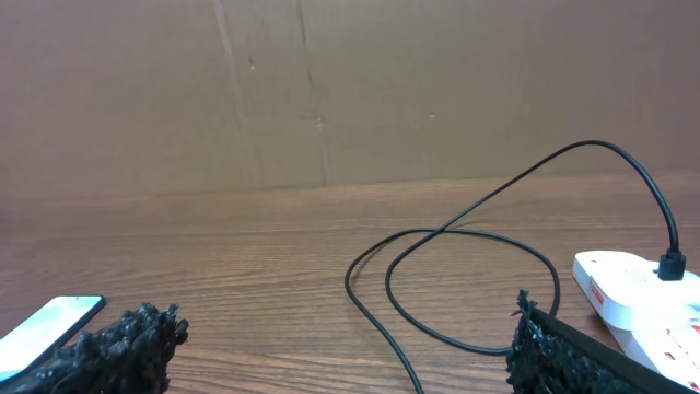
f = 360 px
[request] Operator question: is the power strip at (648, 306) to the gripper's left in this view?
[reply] nope
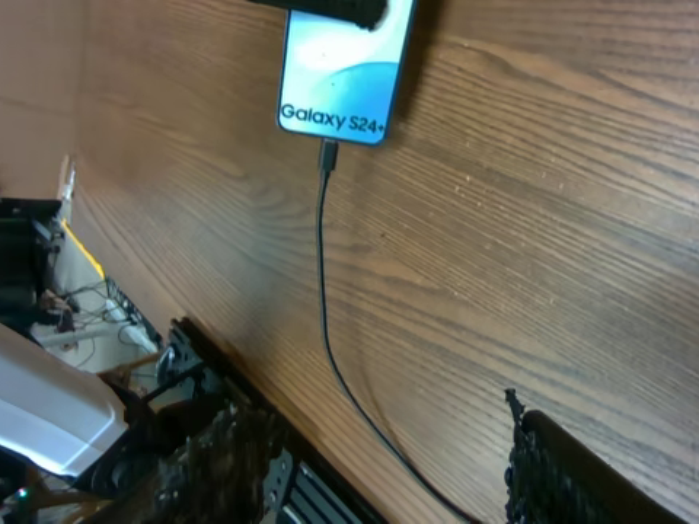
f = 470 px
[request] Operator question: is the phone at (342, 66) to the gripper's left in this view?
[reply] yep
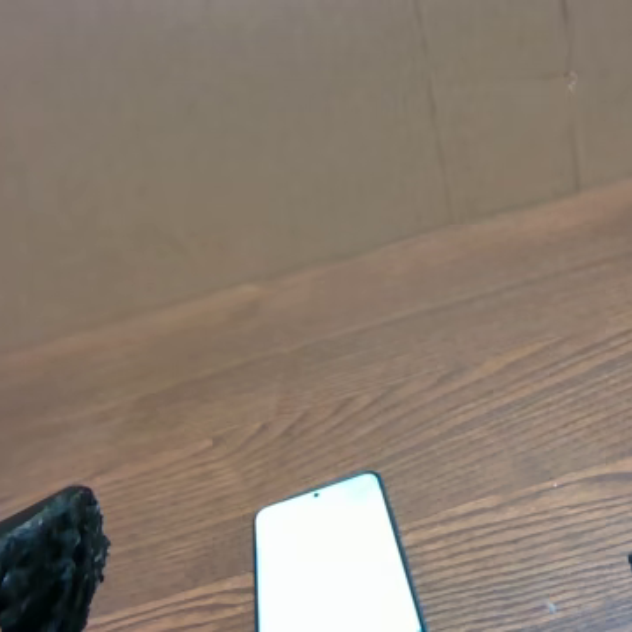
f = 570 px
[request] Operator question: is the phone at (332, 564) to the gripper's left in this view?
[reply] yep
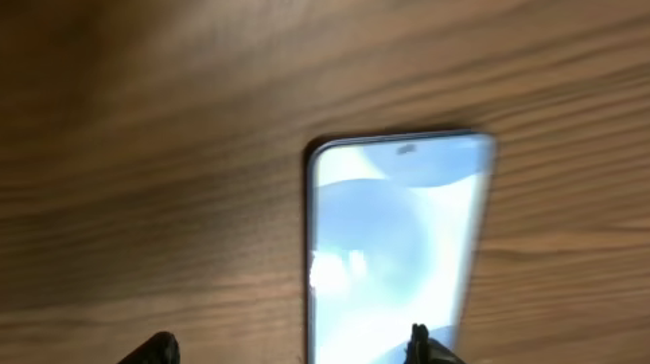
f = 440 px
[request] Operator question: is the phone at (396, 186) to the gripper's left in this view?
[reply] nope
